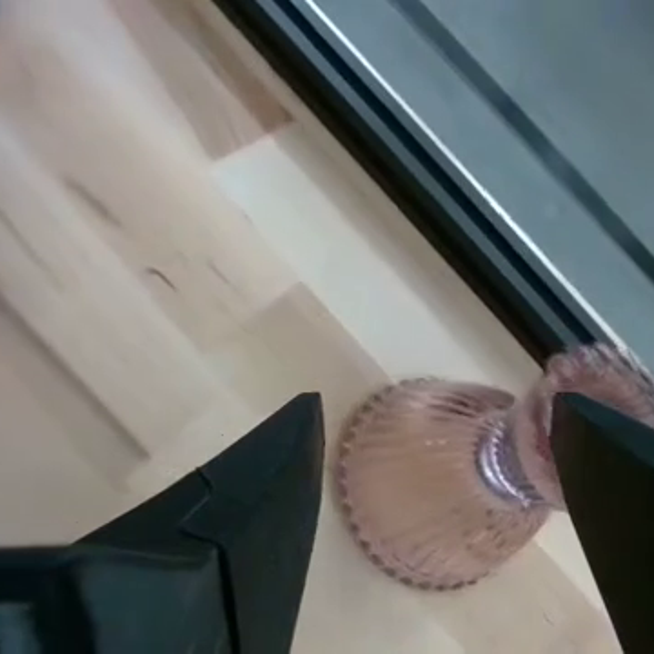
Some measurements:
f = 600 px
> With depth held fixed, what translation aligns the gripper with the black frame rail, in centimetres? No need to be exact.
left 0 / up 3
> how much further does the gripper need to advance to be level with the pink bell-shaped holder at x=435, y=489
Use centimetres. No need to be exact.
4
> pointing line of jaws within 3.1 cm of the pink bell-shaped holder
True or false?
false
